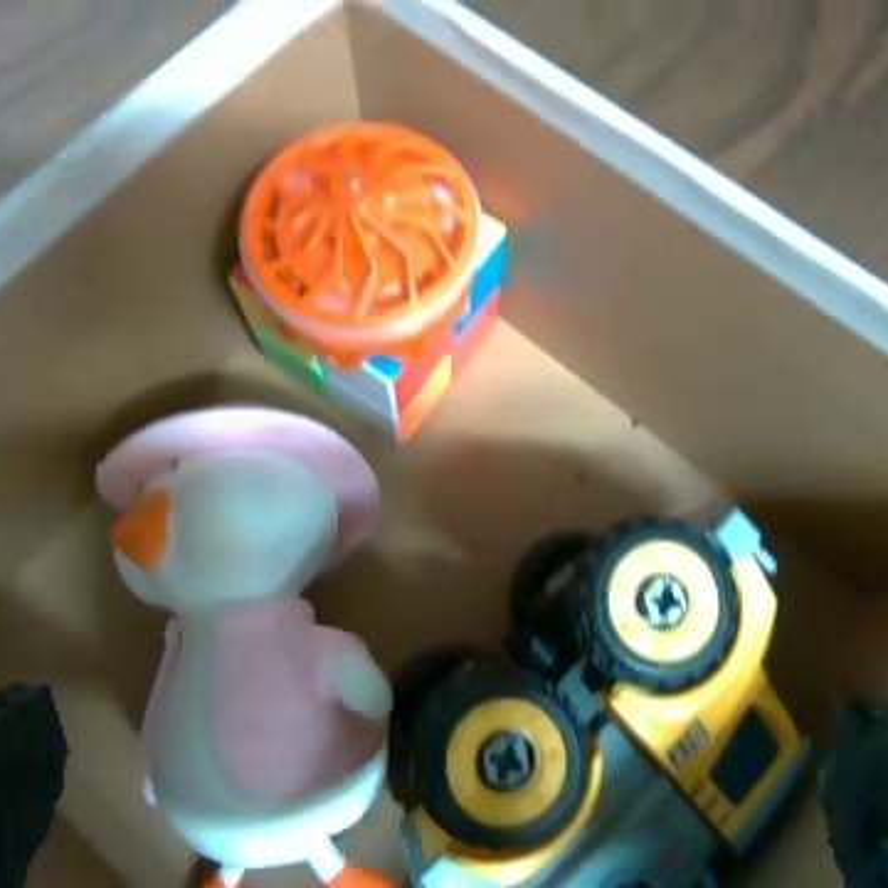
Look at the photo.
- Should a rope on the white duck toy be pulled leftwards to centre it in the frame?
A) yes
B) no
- B) no
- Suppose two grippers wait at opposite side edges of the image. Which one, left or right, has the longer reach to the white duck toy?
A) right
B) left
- A) right
